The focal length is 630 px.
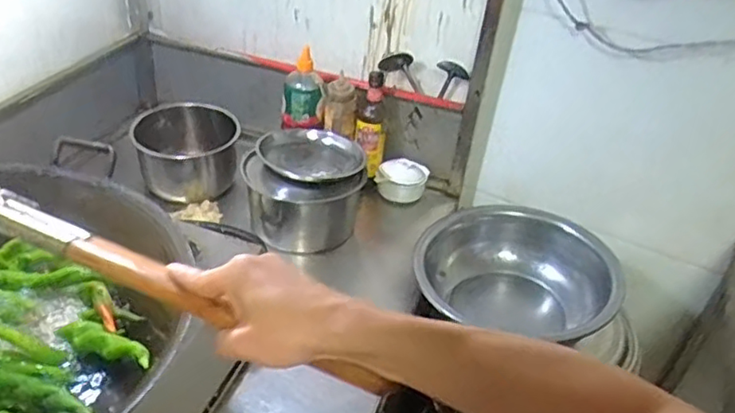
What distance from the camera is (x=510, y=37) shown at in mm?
1191

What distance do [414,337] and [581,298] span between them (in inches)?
32.48

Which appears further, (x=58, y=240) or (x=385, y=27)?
(x=385, y=27)

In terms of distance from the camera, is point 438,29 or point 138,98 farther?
point 138,98

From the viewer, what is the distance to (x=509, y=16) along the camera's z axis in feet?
3.894

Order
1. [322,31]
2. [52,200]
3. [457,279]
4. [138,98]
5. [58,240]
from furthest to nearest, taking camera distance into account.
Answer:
[138,98]
[322,31]
[457,279]
[52,200]
[58,240]

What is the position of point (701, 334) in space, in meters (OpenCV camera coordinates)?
(0.692, 0.267, 1.324)

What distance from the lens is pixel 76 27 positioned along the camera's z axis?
1306mm

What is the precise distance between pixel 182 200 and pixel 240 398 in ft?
1.677

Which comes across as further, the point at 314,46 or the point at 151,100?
the point at 151,100

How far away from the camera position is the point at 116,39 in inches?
56.28

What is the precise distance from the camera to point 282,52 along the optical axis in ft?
4.778

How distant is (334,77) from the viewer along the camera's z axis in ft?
4.344

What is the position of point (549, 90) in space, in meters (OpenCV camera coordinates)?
(0.390, -0.249, 1.379)

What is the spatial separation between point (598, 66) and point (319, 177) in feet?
1.877

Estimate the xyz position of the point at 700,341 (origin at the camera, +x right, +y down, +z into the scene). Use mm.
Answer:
(697, 284, 1336)

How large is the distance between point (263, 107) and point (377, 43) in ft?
1.020

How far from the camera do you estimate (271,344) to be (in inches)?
16.79

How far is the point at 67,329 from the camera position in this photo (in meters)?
0.725

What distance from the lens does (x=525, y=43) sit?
4.332 ft

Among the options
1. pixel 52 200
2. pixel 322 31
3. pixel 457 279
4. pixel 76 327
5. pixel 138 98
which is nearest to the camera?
pixel 76 327

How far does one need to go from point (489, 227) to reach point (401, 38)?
1.440ft

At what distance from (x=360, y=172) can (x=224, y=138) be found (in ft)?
1.136
